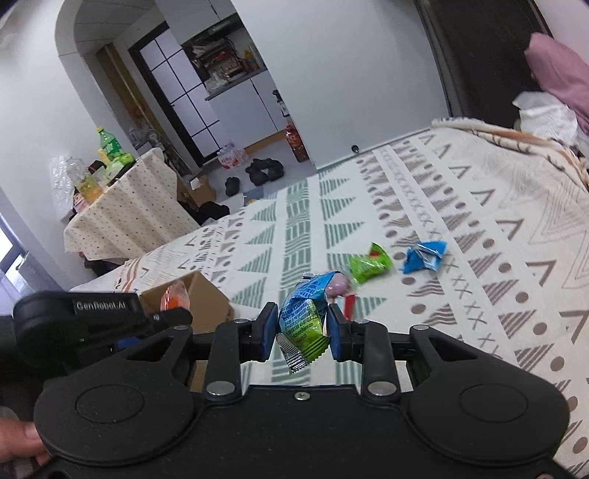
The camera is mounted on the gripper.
Input: What distance separates the spot at pixel (348, 207) from the camera?
Output: Close to 19.7 inches.
Input: How far does the camera sit from the spot at pixel (348, 48)?
Output: It's 46.0 inches away.
Input: Assess if the spot at pixel (436, 164) is at a larger distance from the camera than the spot at pixel (74, 306). Return a boolean.
Output: true
Input: From where the camera stands, is the spot at pixel (331, 157) or the spot at pixel (270, 154) closer?
Output: the spot at pixel (331, 157)
